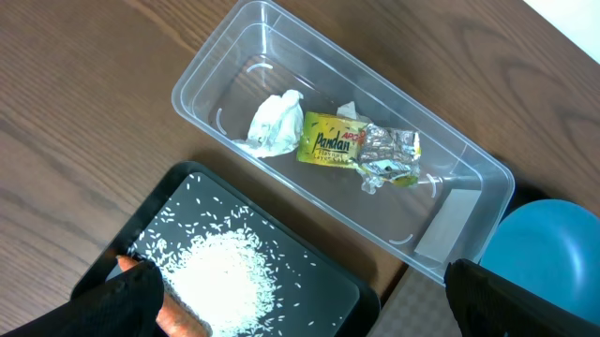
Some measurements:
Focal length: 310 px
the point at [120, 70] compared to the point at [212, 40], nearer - The point at [212, 40]
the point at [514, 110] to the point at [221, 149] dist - 0.398 m
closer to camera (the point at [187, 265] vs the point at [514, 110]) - The point at [187, 265]
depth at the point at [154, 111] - 0.347 m
